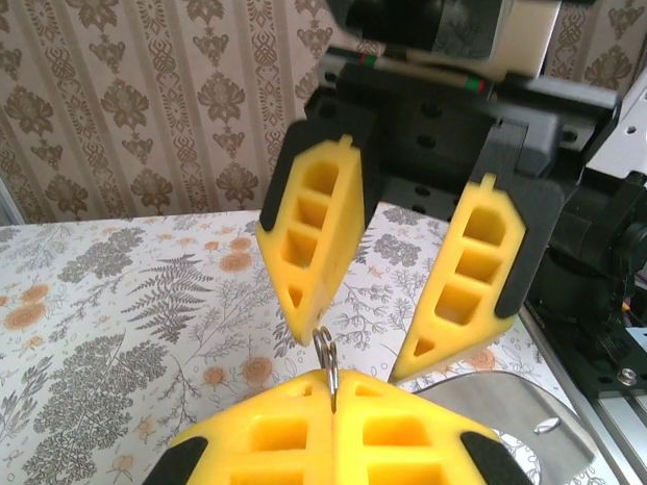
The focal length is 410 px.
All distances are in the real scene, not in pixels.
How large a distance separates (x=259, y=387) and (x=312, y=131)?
28.1cm

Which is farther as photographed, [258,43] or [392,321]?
[258,43]

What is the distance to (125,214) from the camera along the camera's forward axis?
690 millimetres

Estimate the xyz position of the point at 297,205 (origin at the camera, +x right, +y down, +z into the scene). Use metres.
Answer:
(-0.008, -0.012, 0.129)

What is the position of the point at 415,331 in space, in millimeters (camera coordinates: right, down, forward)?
(26, 25, 115)

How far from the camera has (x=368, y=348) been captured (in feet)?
1.26

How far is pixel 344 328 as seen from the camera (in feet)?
1.34

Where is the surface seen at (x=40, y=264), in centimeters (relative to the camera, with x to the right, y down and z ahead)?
(-37.6, 3.0, 53.6)

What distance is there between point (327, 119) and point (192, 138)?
540 millimetres

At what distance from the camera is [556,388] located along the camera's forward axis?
13.24 inches

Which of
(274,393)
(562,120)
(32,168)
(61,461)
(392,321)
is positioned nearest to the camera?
(274,393)

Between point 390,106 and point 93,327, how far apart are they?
422mm

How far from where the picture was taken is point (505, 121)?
11.8 centimetres

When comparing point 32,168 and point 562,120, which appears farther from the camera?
point 32,168

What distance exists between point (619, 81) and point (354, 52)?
65.0cm

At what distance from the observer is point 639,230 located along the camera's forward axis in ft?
1.00

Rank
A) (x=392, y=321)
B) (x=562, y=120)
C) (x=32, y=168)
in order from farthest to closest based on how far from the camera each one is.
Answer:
1. (x=32, y=168)
2. (x=392, y=321)
3. (x=562, y=120)

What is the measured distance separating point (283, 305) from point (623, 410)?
1.099 ft

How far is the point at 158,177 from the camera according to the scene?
65.3 centimetres

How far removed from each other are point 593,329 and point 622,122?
179 millimetres

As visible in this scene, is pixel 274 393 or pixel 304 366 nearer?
pixel 274 393

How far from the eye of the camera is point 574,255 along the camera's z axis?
1.109ft

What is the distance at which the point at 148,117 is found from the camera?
600 millimetres
